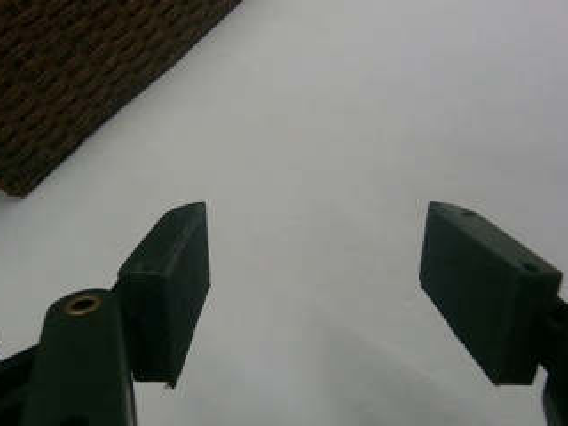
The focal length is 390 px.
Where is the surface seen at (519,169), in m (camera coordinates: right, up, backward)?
(0.122, 0.022, -0.200)

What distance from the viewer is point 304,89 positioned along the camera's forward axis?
0.952 ft

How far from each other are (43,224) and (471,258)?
0.323 m

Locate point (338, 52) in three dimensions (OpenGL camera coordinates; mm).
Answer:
(42, 125, -301)

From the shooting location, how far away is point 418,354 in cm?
16.8

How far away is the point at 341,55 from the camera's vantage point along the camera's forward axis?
0.977 feet

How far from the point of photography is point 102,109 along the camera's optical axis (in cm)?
34.8

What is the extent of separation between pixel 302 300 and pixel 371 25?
0.230 metres

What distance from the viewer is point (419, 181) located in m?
0.215

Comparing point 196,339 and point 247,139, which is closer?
point 196,339

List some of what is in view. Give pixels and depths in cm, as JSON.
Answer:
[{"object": "basket", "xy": [38, 80], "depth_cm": 30.6}]

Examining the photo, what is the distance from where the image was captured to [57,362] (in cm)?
5.5

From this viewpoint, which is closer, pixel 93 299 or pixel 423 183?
pixel 93 299

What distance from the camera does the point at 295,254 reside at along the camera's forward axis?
0.707 feet

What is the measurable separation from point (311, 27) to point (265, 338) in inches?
10.40

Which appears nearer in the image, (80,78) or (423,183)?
(423,183)

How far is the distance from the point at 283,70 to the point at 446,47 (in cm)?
12.2

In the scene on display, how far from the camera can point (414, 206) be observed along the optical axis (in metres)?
0.208
